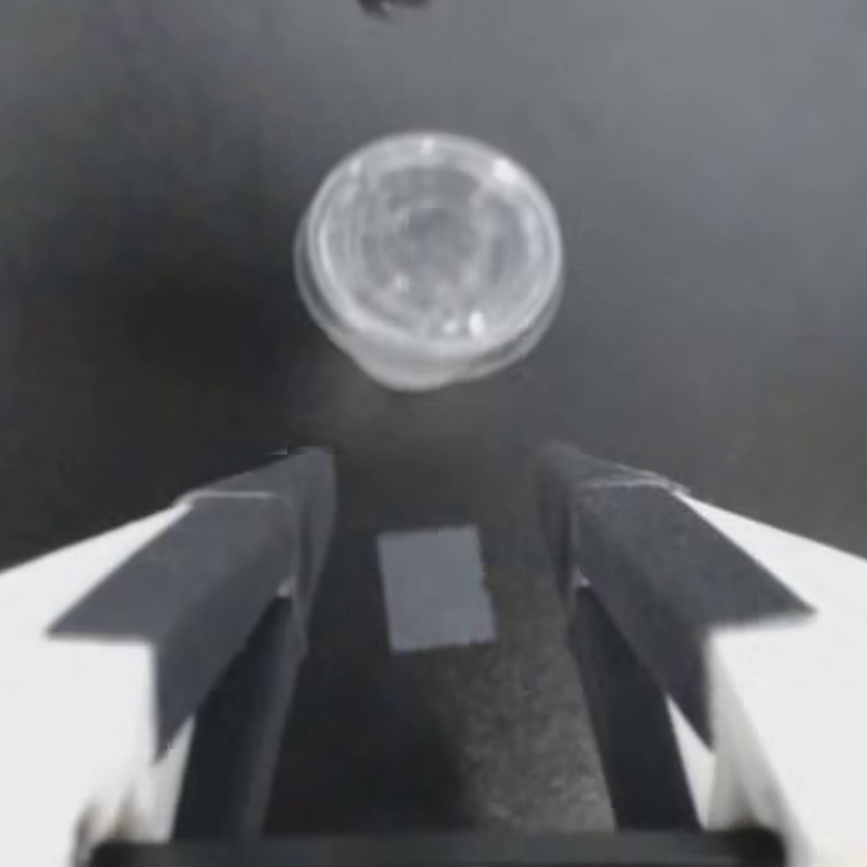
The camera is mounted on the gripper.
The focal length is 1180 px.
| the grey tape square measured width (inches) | 0.7 |
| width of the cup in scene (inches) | 2.1 |
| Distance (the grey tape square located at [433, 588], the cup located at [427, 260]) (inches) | 2.4 |
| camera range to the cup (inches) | 8.8 |
